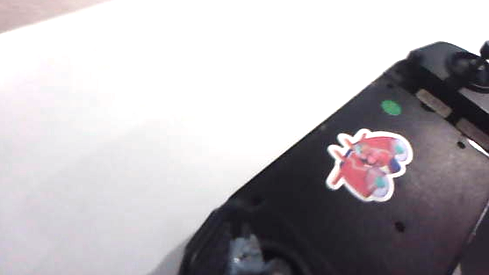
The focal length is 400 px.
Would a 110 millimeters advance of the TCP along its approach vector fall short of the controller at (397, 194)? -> Nope
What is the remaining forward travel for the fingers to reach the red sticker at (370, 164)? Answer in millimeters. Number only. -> 78
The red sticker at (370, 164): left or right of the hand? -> right
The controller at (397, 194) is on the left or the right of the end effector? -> right
